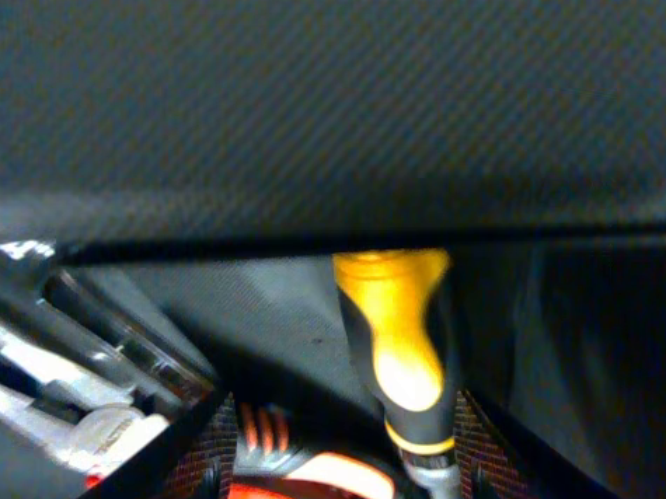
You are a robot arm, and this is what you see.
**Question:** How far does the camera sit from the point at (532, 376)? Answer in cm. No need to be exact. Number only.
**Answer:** 13

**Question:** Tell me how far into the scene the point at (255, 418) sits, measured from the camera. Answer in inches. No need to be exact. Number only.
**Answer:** 5

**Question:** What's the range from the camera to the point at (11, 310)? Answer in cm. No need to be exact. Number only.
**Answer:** 10

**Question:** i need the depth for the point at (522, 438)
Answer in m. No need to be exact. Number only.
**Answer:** 0.07

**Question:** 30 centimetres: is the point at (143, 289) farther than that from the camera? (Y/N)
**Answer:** N.

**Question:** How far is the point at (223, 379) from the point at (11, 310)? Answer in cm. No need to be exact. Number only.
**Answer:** 6

